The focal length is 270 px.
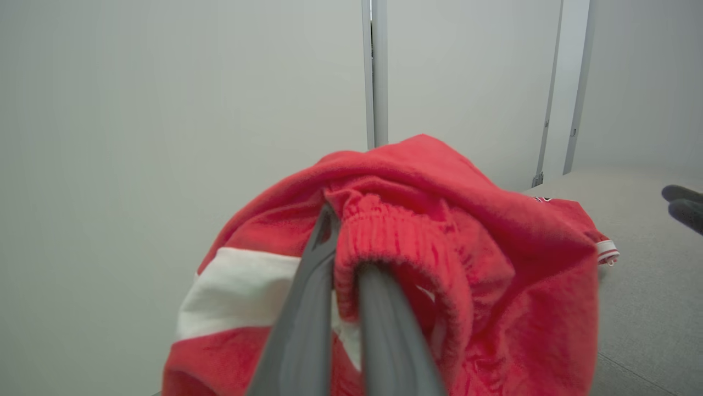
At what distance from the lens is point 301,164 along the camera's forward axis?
2.158 ft

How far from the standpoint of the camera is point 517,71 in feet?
3.531

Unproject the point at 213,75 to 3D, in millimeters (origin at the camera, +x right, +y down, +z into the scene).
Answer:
(-263, -219, 507)

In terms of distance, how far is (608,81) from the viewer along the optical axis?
1039 millimetres

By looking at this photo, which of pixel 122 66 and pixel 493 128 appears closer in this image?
pixel 122 66

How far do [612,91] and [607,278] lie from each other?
1.042 m

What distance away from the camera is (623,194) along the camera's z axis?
0.725m

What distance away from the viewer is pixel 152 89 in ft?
1.504

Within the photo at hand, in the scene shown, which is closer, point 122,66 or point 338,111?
point 122,66

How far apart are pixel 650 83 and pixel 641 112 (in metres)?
0.107

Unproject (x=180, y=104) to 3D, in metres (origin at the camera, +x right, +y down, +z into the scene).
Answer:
(-0.316, -0.158, 0.488)

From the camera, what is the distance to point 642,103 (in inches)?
37.96

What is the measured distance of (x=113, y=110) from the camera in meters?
0.435

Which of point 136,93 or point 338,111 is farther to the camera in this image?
point 338,111

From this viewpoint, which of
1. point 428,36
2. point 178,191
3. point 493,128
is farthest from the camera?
point 493,128

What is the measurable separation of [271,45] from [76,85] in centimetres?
33.5

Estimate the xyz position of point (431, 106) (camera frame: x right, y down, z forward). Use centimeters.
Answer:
(25.6, -26.6, 86.2)

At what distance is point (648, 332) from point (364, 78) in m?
0.700

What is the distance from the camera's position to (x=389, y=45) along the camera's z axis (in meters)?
0.714

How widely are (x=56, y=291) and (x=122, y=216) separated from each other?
0.556ft

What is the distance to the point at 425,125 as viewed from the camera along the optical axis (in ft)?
2.857

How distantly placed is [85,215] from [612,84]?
1676 millimetres

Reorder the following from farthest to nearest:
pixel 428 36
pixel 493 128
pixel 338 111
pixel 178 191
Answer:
1. pixel 493 128
2. pixel 428 36
3. pixel 338 111
4. pixel 178 191
